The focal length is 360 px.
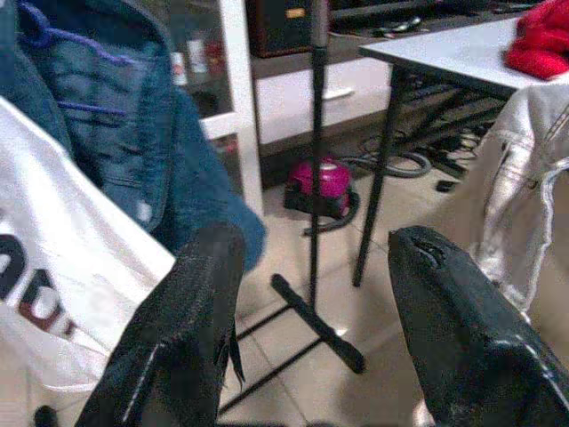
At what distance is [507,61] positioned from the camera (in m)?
0.60

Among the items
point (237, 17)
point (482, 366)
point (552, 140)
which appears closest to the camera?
point (482, 366)

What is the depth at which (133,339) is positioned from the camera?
0.06 metres

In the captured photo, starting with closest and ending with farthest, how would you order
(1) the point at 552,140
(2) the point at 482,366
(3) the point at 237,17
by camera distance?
(2) the point at 482,366
(1) the point at 552,140
(3) the point at 237,17

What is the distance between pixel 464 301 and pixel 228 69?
983mm

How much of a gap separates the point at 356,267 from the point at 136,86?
2.823 feet

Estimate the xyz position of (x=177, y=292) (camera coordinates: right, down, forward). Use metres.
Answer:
(-0.021, 0.015, 0.068)

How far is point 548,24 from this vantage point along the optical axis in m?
0.55

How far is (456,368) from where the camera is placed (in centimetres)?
6.4

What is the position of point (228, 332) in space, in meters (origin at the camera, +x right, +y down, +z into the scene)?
(-0.014, 0.027, 0.083)

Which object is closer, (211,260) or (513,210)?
(211,260)

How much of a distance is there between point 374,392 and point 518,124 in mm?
724

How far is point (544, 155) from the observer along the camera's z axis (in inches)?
13.50

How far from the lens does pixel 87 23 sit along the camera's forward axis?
0.34 metres

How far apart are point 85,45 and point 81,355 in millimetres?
319

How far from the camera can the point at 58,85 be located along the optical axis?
35.9 cm

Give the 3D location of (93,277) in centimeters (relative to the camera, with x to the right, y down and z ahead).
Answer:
(-19.4, 6.4, 36.0)

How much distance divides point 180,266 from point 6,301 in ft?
1.31

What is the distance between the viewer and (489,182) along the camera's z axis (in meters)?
0.38

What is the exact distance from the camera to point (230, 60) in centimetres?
93.9

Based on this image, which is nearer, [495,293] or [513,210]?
[495,293]

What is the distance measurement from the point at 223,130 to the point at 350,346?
67.2cm
